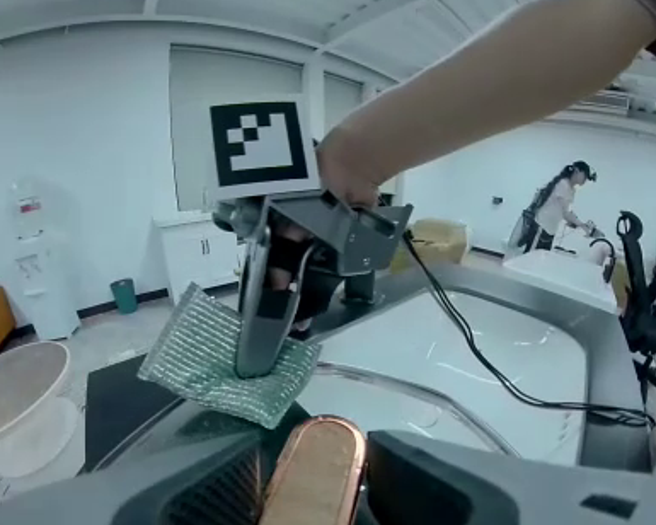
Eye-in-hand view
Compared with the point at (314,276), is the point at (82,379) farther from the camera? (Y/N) Y
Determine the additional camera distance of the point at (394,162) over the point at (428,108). approx. 2.5 centimeters
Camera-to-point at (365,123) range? approx. 17.4 centimeters
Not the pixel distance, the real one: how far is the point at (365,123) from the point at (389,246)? approx. 9.2 centimeters
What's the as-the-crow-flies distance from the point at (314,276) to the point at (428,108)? approx. 15.2 centimeters
